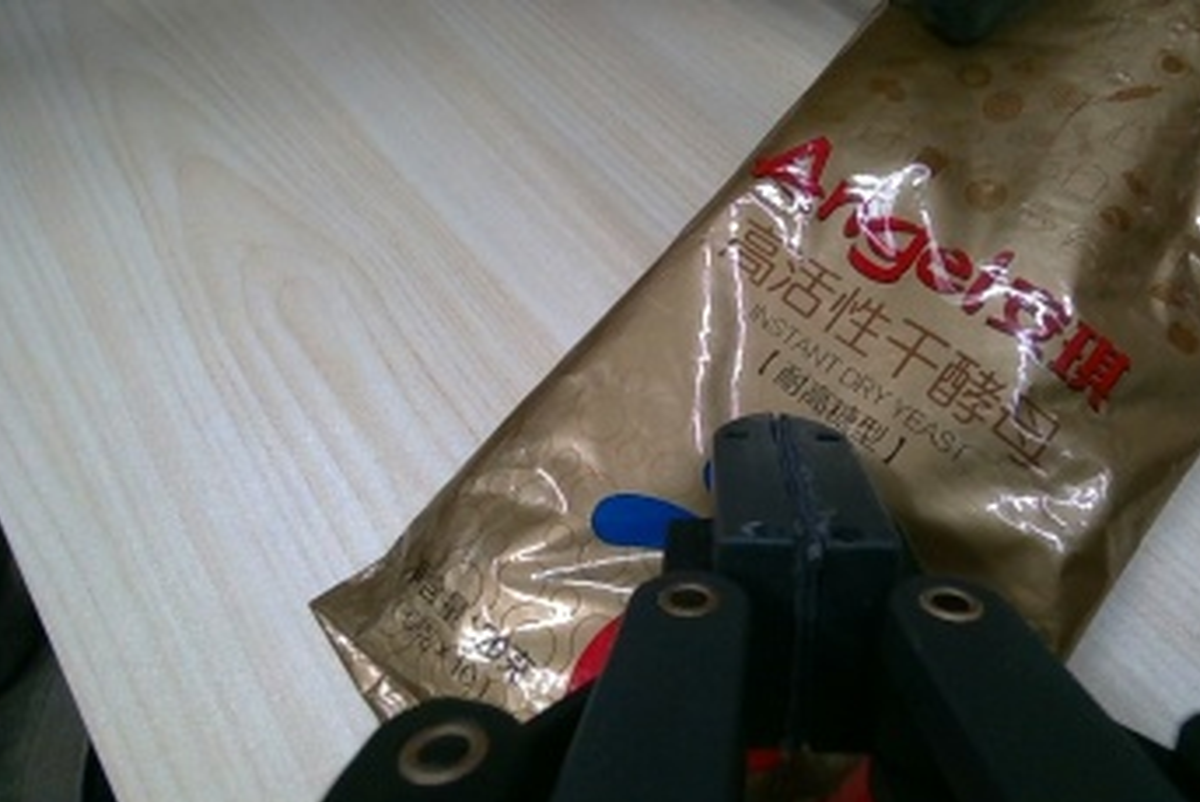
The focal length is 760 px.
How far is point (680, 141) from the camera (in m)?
0.160
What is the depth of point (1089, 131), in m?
0.119
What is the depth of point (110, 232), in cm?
17.6
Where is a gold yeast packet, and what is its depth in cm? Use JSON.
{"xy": [939, 330], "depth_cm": 11.0}
